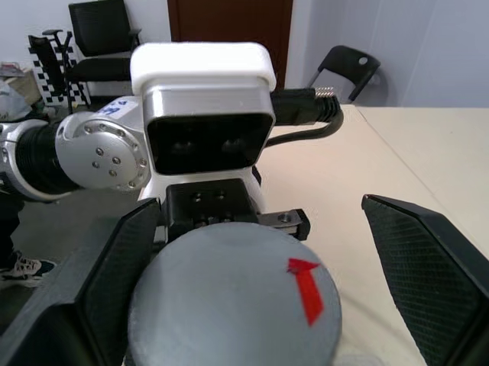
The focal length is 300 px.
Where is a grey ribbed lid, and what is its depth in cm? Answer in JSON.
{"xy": [216, 303], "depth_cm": 6.3}
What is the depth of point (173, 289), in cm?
6.6
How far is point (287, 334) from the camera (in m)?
0.060
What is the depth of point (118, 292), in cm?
6.9
